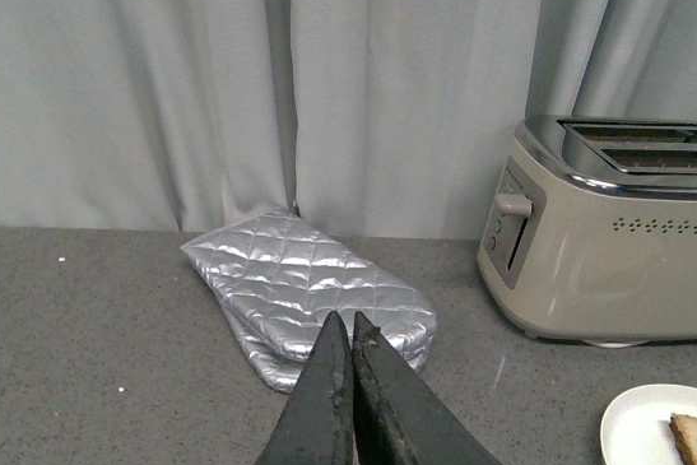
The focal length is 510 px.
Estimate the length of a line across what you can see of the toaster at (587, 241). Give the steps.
Real size ≈ 22.9 cm
Endpoints: (587, 119), (587, 340)
Size in pixels = 340 − 119 = 221 px
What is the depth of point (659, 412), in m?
0.437
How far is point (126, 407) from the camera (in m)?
0.429
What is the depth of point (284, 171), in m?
0.629
